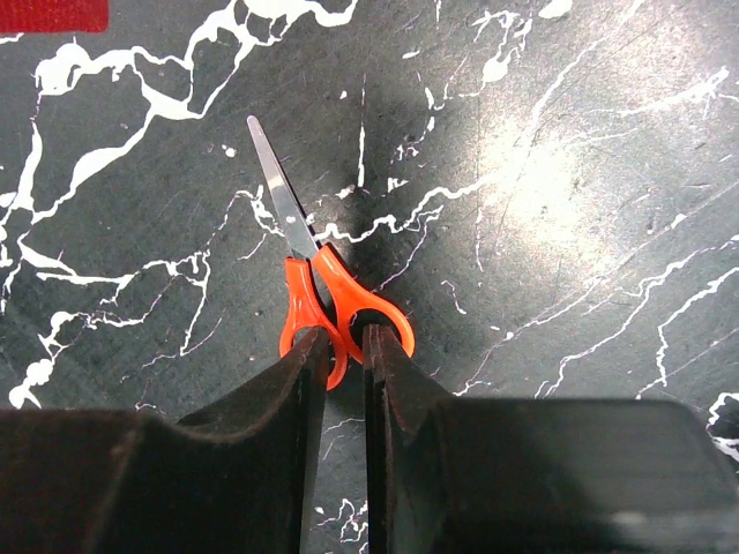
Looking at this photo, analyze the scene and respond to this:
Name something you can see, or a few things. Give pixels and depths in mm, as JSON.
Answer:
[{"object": "scissors", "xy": [304, 289], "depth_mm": 148}]

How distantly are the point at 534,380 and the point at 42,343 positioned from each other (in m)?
0.179

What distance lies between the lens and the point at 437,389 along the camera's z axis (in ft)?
0.293

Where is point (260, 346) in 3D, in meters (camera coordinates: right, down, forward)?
(-0.038, 0.023, 0.159)

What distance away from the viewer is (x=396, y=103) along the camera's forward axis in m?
0.131

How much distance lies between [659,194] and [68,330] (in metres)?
0.203

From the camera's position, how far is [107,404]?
0.570 feet

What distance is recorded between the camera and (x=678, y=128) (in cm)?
12.4

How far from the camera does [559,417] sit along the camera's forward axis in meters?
0.034

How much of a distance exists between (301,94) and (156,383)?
0.116m

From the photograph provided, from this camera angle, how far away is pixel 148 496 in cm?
3.5

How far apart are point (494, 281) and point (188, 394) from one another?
11.7cm

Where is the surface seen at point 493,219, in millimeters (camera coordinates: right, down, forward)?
(37, -19, 137)

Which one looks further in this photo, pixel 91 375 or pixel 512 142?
pixel 91 375

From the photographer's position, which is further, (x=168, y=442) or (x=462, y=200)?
(x=462, y=200)

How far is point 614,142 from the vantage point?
12.7cm

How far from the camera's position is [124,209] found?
0.150m

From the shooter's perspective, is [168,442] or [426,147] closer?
[168,442]
